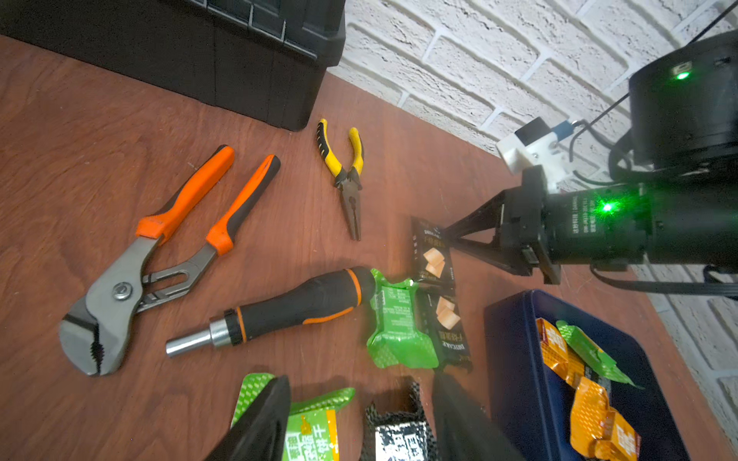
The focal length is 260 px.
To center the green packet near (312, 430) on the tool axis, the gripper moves 3.3 cm to the left and 9.2 cm down.
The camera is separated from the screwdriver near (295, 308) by 19.2 cm.
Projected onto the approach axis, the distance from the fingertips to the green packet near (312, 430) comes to 3.3 cm.
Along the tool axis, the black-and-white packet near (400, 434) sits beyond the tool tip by 4.2 cm.
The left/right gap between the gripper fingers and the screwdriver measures 5.1 cm to the left.
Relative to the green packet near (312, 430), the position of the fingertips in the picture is higher.
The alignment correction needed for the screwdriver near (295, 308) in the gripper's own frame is 5.1 cm to the left and 4.3 cm down.
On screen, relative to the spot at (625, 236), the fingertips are lower.
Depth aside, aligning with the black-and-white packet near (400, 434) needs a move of 2.6 cm to the right and 11.4 cm down.
